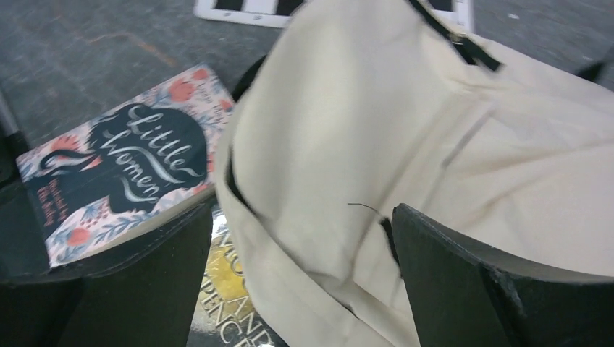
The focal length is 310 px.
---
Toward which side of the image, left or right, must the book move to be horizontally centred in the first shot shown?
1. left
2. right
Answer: 2
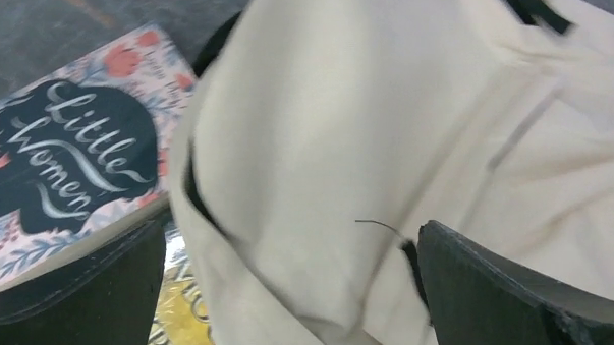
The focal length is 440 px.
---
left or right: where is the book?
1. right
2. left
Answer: 2
